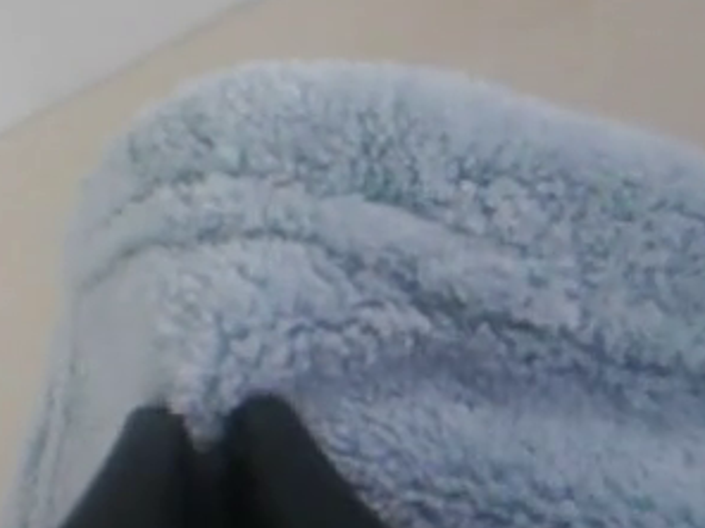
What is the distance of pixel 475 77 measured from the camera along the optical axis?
464 mm

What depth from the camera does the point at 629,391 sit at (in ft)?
0.45

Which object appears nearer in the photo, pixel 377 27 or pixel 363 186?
pixel 363 186

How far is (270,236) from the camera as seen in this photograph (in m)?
0.12

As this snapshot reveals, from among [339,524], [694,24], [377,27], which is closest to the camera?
[339,524]

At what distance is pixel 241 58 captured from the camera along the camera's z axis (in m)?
0.58

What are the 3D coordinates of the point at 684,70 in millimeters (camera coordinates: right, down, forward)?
(109, -65, 405)

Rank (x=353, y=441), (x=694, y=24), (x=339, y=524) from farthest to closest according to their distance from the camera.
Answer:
(x=694, y=24) → (x=353, y=441) → (x=339, y=524)

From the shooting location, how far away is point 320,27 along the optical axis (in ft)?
1.82

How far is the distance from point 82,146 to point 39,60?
0.194 ft

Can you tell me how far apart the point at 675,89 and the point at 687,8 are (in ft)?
0.12

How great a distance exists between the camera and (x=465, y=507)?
0.390 feet

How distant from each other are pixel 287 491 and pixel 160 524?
1.2cm

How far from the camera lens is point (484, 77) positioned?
462 millimetres

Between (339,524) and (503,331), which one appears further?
(503,331)

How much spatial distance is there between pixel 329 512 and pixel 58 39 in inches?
22.45

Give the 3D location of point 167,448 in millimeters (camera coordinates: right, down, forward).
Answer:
(-16, 16, 102)

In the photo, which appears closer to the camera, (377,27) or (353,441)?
(353,441)

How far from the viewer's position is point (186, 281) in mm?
122

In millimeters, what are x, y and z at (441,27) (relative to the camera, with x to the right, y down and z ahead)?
(37, -99, 498)

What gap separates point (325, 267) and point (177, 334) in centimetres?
1.8

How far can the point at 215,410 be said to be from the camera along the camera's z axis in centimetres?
11.2

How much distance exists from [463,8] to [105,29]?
0.708ft
